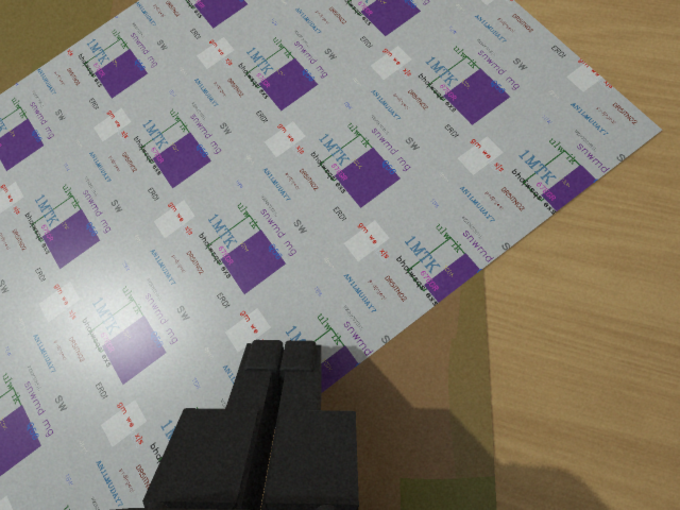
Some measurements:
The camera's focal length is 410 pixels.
Question: Robot: what's my move to point (238, 30) in my own frame, on all axes? Roughly is fine. Answer in a sentence.
Answer: You'd move 1 in left, 4 in up and 4 in forward.

Question: I need to point straight at point (145, 37). How much left/right, how much up/down? Roughly is fine. Answer in a sentence.
Answer: I'd say 3 in left and 4 in up.

Question: To point my fingers straight at the sheet of paper at (260, 205), up or down in my image? Tell me briefly.
Answer: Up, in the camera frame.

Question: State the distance between the gripper fingertips and point (585, 182). Roughly is fine. Tell me briefly.
Answer: Approximately 5 in.

Question: Approach-axis distance from fingertips to the sheet of paper at (260, 205), please. Roughly is fine. Tell me briefly.
Answer: Something like 2 in.

Question: Relative to my gripper, is the sheet of paper at (260, 205) on the left or the right? Tell me briefly.
Answer: Looks like left.

